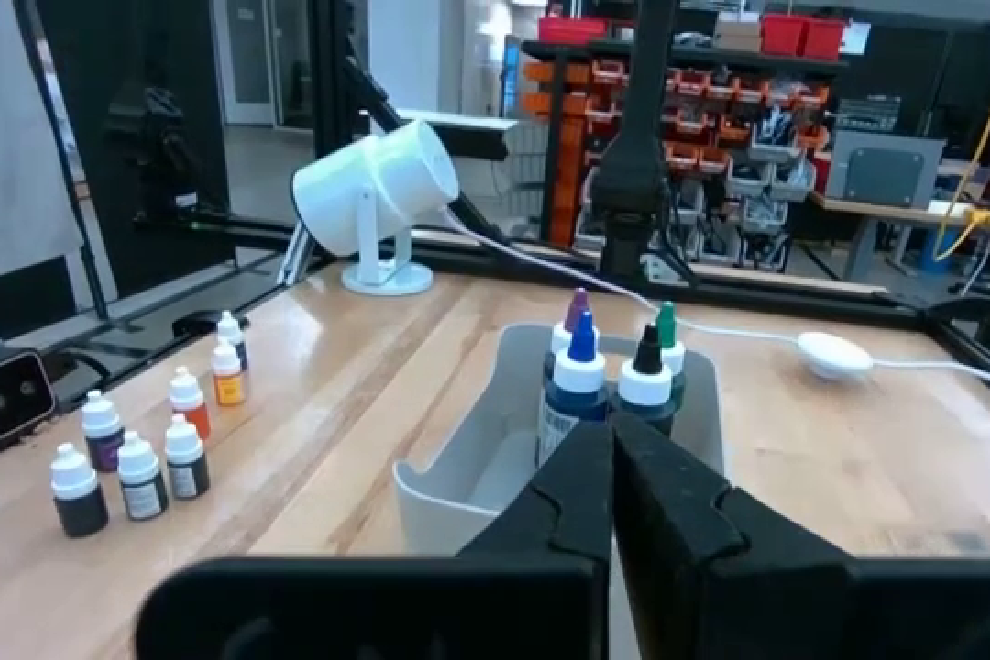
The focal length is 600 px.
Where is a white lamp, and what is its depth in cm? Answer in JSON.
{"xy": [374, 184], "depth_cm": 60.4}
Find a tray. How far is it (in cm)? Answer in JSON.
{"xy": [488, 440], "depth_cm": 37.0}
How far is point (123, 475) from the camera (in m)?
0.305
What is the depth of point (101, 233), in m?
2.347
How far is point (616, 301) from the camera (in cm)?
69.3
